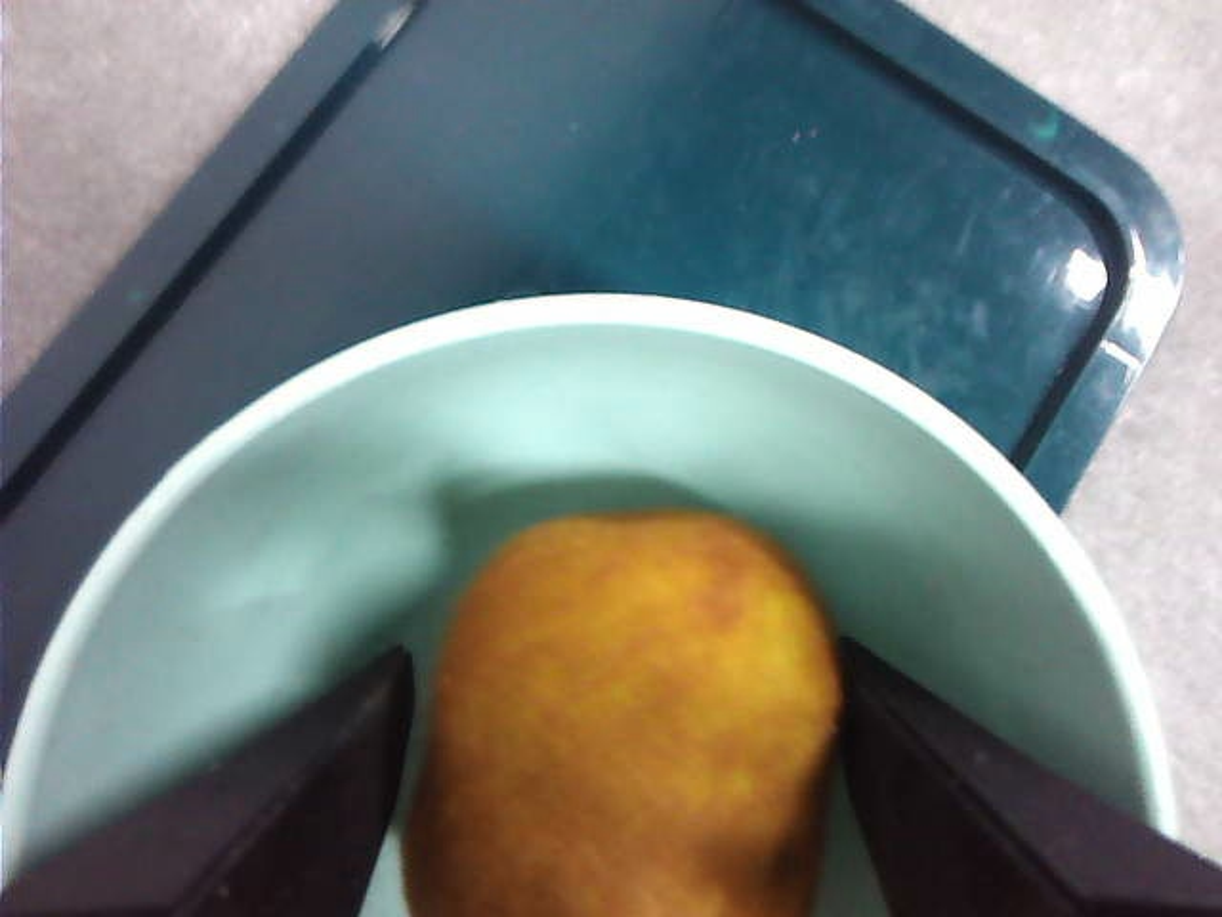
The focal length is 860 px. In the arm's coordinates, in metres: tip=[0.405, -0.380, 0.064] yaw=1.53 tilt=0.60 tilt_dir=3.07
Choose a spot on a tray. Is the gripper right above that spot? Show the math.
Tray: pixel (764, 172)
Where the gripper would land: (632, 667)
Offset right in the image ≈ 0.027 m
Offset up in the image ≈ 0.093 m
Image right, in the arm's axes = (cos(yaw), sin(yaw)) = (cos(1.53), sin(1.53)) = (0.041, 0.999)
Image up, in the arm's axes = (-sin(yaw), cos(yaw)) = (-0.999, 0.041)
Move = offset right × image right + offset up × image up = 0.027 × (0.041, 0.999) + 0.093 × (-0.999, 0.041) = (-0.092, 0.031) m
New position = tip + move = (0.405, -0.380) + (-0.092, 0.031) = (0.313, -0.349) m
Length of the move = √((-0.092)² + 0.031²) = 0.097 m
Lined up (within 0.02 m)? 0.097 ≥ 0.02, so no
